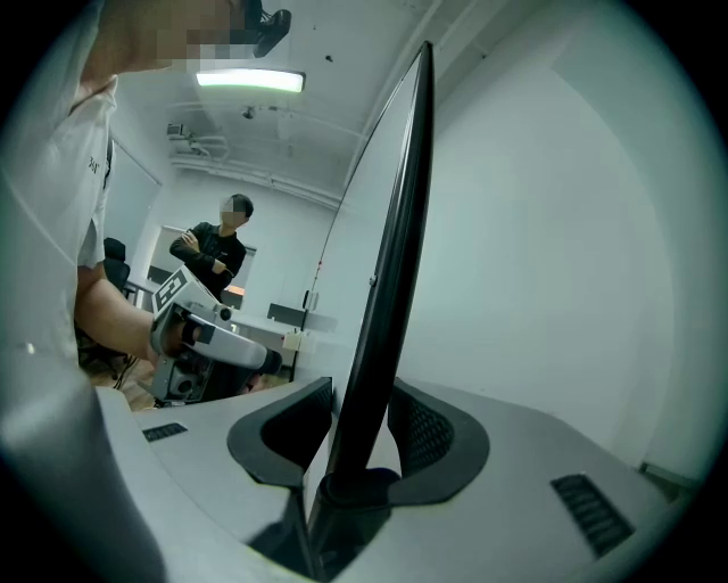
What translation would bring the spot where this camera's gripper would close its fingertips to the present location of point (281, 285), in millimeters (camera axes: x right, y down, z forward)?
(-1244, -151, 2462)

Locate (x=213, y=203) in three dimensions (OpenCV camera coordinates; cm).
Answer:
(-263.6, -158.1, 229.3)

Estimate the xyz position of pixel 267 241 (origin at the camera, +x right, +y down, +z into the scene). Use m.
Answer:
(-1.512, -0.809, 2.540)

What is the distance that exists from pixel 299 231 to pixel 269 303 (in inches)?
50.39

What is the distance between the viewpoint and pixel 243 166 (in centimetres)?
217.6

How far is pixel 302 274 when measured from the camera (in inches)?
105.32

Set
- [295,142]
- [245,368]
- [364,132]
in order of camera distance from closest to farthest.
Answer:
[245,368] < [364,132] < [295,142]

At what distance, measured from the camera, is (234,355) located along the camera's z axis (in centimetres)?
13.5

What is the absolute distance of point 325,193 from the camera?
8.222 feet

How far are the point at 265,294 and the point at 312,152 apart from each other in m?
2.63

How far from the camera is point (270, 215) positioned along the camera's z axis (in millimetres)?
2562

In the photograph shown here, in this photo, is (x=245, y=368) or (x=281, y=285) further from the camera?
(x=281, y=285)

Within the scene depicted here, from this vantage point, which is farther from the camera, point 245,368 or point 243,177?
point 243,177

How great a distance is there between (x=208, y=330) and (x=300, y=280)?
8.730 feet

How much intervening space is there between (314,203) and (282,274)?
1391 millimetres

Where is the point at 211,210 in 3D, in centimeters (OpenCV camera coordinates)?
(-264.8, -144.3, 228.2)

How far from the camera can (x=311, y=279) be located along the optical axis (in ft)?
8.91

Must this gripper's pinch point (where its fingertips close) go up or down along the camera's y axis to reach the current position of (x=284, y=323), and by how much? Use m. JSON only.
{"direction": "down", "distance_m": 0.432}

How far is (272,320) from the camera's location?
2.33 meters

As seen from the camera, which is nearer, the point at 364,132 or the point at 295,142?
the point at 364,132

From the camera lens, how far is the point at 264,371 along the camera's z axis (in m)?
0.15

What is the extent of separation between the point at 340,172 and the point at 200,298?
11.185 feet

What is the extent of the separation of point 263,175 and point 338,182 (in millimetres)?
1294

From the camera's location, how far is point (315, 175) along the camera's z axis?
106.02 inches

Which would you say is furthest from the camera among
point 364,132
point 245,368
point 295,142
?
point 295,142

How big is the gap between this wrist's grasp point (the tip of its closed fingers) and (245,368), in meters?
0.11
